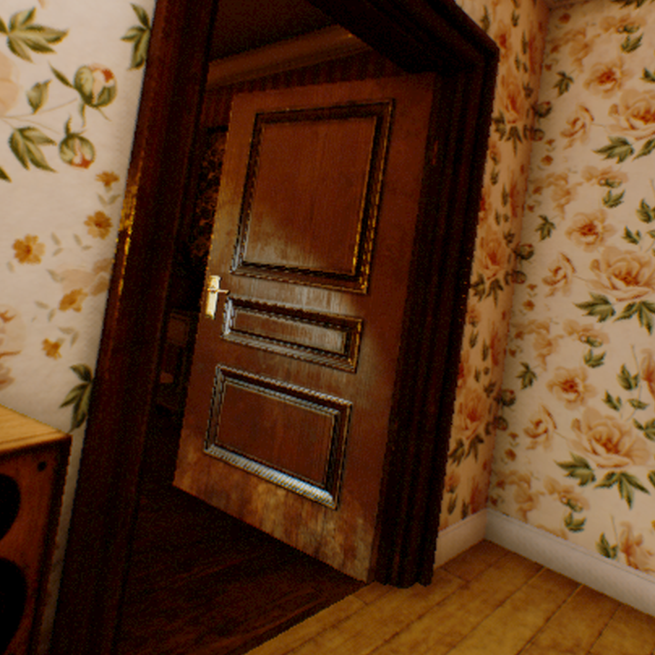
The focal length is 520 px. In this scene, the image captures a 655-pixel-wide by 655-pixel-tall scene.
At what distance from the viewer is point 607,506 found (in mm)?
2636

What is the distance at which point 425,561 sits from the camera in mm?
2458

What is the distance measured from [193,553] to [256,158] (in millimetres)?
1953

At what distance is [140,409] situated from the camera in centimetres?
127

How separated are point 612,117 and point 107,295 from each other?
2.62m

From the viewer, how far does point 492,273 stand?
8.78ft

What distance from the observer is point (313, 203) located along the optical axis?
254cm

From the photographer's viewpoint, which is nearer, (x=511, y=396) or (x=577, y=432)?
(x=577, y=432)

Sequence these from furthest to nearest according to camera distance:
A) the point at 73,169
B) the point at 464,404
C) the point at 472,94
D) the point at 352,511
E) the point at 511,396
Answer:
the point at 511,396 → the point at 464,404 → the point at 352,511 → the point at 472,94 → the point at 73,169

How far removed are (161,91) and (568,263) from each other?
2.31 meters

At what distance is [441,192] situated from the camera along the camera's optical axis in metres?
2.27

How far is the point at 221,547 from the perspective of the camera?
2496mm

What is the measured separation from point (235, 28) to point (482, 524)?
395cm

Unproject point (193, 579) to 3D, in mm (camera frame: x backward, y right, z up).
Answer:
(-2225, -538, -985)

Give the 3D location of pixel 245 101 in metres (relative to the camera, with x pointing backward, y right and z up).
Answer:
(-2.81, -0.47, 1.30)

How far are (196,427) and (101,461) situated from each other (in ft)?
5.99

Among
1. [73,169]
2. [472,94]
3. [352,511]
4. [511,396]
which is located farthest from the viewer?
[511,396]

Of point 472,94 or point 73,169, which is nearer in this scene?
point 73,169

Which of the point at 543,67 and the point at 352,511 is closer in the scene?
the point at 352,511

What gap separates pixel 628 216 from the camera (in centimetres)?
254

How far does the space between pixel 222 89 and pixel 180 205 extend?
4.06m

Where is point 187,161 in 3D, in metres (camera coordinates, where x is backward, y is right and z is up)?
(-1.24, -0.35, 0.42)

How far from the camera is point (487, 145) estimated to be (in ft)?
7.59
